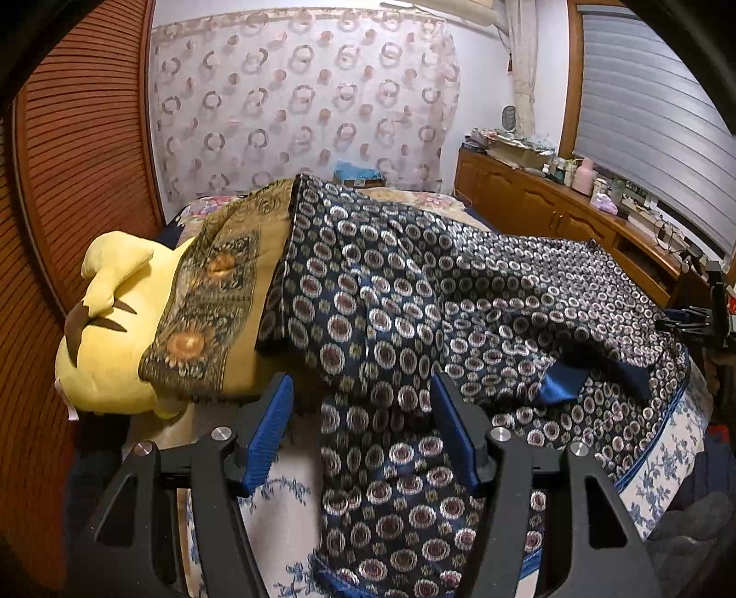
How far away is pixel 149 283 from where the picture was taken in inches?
16.76

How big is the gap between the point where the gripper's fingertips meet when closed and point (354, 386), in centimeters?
1.8

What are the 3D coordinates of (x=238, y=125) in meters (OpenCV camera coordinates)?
(-0.846, -1.255, 1.525)

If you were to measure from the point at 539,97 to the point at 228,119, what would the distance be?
89.77 inches

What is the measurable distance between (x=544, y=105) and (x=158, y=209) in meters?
2.51

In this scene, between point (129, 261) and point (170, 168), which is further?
point (170, 168)

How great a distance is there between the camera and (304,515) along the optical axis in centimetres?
13.0

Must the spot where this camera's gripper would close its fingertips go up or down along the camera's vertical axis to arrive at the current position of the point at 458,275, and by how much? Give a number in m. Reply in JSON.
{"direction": "up", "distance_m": 0.068}

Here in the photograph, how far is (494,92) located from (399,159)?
110.2cm

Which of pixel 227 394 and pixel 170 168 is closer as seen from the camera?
pixel 227 394

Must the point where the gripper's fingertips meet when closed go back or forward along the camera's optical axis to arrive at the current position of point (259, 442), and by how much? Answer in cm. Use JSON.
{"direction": "back", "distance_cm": 5.6}

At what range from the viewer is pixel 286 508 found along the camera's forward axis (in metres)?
0.13

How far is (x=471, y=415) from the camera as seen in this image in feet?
0.27

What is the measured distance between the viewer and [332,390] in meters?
0.14

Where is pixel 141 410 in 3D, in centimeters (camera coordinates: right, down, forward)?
(-34.1, 15.8, 32.3)

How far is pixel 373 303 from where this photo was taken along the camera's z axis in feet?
0.59

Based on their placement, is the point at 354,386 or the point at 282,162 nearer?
the point at 354,386

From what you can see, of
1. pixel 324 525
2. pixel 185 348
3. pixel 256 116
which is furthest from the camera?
pixel 256 116

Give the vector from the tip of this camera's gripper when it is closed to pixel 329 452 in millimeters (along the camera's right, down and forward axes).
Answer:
(-16, 42, 6)

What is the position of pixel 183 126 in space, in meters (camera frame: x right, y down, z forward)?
(-1.251, -1.278, 1.398)

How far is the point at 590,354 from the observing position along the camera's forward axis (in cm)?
20.9

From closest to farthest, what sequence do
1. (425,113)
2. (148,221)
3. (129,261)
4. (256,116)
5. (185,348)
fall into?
(185,348) < (129,261) < (148,221) < (256,116) < (425,113)

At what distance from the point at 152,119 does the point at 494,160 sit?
2482 millimetres

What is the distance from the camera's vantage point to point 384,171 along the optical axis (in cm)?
197.1

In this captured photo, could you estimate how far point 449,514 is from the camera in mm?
126

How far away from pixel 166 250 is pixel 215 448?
0.59 m
